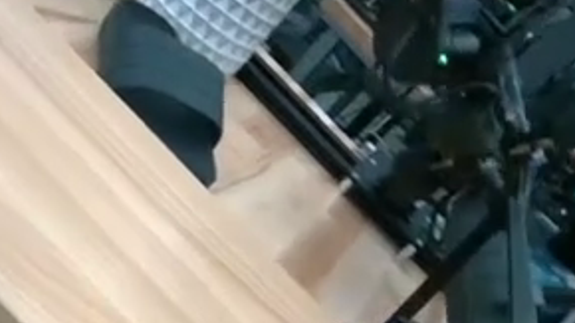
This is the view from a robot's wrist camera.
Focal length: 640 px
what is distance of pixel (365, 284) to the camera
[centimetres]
Its depth is about 60.6 cm.
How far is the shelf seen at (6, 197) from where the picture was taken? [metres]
I'd estimate 0.280 m.
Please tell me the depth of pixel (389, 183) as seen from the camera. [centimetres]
Roughly 76.7 cm from the viewpoint.
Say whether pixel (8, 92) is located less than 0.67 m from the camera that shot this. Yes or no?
yes
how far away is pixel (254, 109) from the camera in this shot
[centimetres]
75.1 cm.
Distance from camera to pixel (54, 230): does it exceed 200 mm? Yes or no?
yes
